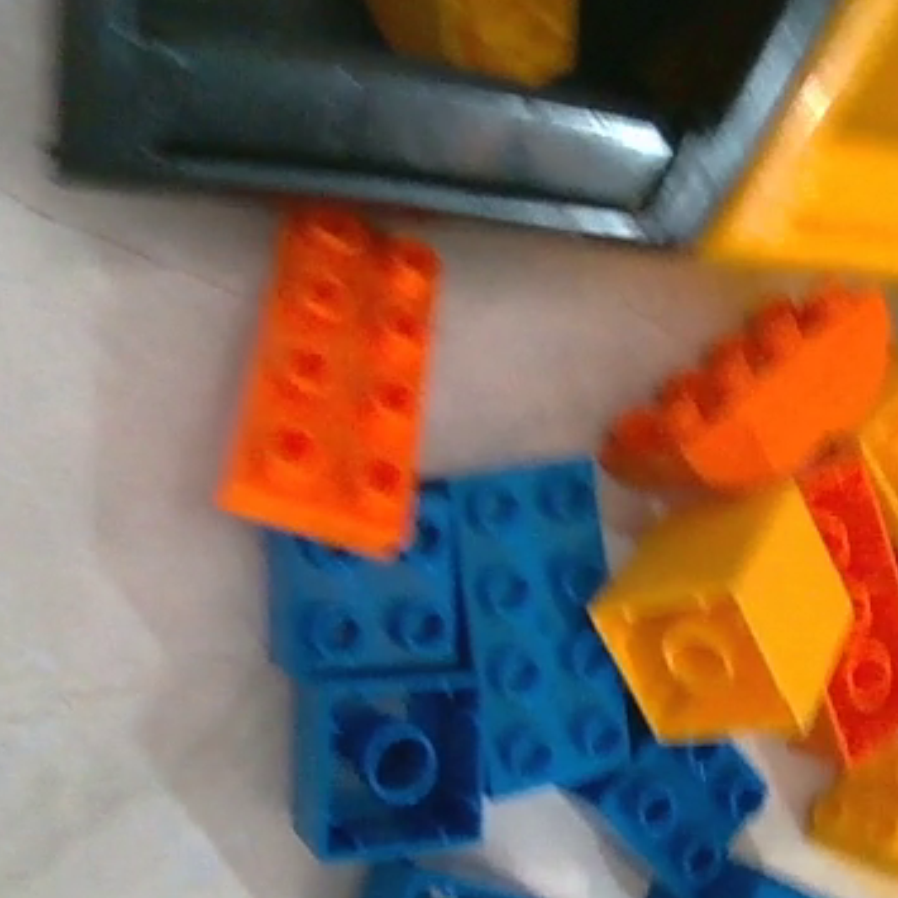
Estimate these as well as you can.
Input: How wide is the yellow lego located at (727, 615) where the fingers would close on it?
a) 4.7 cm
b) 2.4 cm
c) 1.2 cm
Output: a
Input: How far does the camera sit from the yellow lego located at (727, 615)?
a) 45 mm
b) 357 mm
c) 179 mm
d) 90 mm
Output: c
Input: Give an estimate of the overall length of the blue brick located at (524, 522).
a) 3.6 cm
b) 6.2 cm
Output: b
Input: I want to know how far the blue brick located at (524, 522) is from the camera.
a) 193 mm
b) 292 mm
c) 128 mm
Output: a
